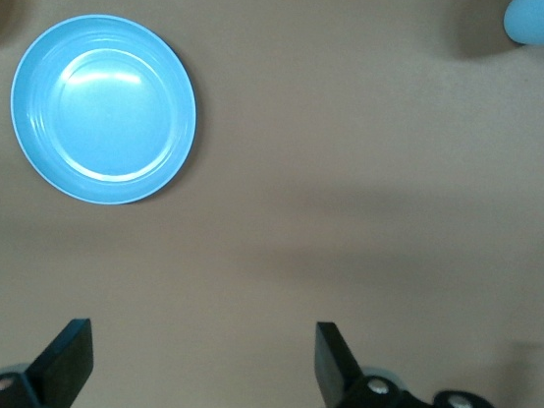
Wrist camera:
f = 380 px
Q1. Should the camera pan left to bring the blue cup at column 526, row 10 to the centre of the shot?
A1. No

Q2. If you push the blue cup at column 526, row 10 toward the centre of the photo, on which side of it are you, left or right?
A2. Right

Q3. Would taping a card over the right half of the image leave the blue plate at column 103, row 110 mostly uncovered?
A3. Yes

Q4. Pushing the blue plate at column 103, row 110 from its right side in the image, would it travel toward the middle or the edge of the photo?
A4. The edge

